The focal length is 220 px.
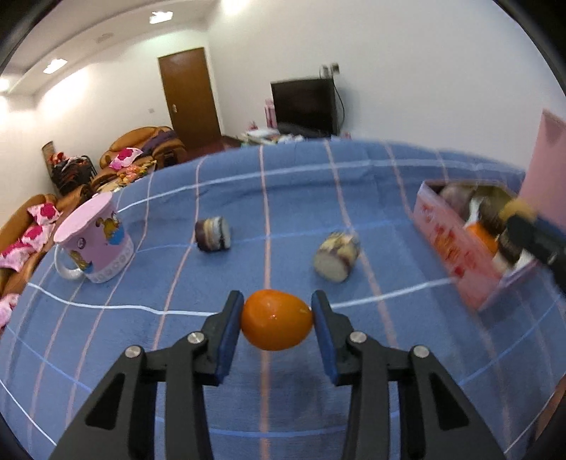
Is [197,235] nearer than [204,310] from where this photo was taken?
No

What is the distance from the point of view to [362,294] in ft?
0.54

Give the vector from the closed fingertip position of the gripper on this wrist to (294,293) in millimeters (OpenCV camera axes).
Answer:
(15, 7, 43)

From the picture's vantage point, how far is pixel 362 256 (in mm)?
194

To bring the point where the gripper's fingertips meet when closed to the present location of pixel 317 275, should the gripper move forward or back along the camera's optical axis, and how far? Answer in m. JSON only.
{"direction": "forward", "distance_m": 0.055}

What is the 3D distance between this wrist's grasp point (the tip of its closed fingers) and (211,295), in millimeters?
77

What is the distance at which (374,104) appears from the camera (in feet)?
3.55

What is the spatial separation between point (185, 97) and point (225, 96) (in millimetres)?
830

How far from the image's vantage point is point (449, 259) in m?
0.16

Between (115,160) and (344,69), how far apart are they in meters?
3.13

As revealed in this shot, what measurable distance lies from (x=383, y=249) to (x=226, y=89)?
381.4cm

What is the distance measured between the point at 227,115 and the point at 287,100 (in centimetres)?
224.7

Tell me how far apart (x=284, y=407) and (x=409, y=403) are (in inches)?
3.37

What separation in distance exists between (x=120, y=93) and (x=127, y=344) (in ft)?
14.25

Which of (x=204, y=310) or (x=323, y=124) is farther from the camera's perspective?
(x=323, y=124)

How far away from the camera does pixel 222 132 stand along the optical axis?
387.3cm

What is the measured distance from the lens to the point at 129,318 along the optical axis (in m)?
0.16

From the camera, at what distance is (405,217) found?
0.23 meters

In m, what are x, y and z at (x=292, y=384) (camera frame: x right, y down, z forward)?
(0.010, 0.091, 0.117)

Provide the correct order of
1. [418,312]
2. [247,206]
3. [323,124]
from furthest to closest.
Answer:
[323,124]
[247,206]
[418,312]

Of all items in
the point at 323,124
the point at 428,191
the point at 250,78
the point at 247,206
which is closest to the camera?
the point at 428,191

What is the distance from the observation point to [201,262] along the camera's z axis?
8.40 inches

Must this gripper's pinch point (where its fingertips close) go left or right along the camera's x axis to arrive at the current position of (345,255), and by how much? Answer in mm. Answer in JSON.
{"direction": "right", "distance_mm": 53}

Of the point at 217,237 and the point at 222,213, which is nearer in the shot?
the point at 217,237

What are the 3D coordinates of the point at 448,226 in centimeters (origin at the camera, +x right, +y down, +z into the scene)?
(16.6, -1.5, 16.2)

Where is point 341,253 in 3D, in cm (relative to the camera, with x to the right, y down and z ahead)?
(5.0, 0.8, 16.2)

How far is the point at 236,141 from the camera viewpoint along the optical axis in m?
3.49
